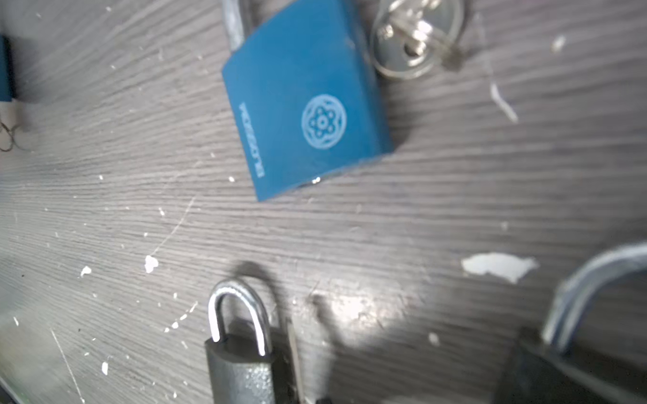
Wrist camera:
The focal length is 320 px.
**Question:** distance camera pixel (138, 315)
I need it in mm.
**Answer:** Its depth is about 154 millimetres.

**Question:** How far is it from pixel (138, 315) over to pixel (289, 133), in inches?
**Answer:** Estimated: 5.3 inches.

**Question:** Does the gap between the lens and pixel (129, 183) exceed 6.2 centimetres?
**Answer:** Yes.

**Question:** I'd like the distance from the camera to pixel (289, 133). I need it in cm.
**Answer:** About 7.4 centimetres from the camera.

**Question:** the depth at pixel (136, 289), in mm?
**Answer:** It's 151 millimetres away.

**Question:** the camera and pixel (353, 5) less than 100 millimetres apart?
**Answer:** Yes.

